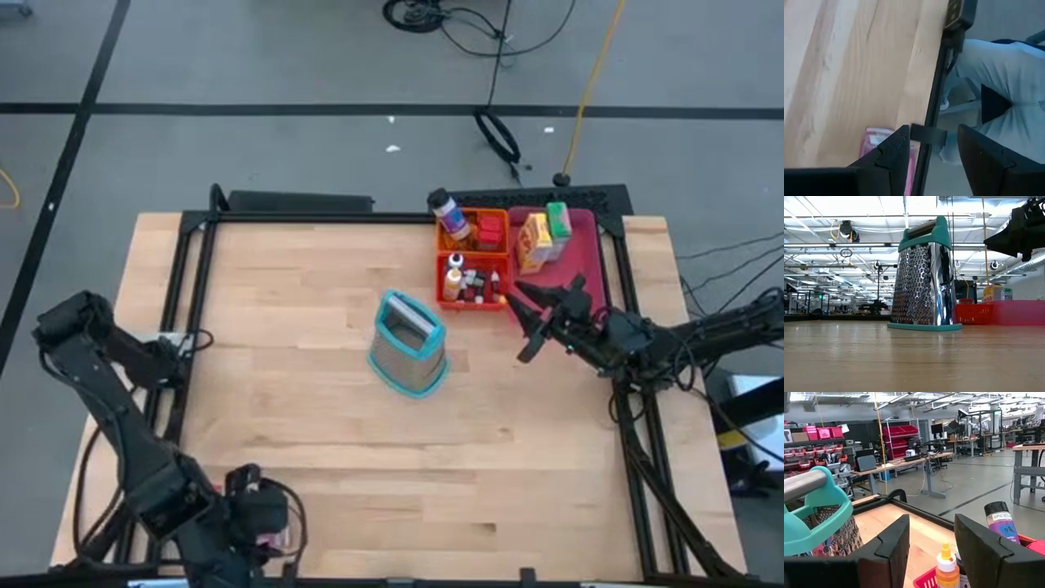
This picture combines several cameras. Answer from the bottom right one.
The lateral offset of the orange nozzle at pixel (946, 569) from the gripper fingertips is 3.4 centimeters to the right.
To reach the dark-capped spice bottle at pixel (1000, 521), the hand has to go right.
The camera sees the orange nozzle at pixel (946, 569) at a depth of 24.1 centimeters.
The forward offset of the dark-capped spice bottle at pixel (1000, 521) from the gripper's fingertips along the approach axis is 19.5 centimeters.
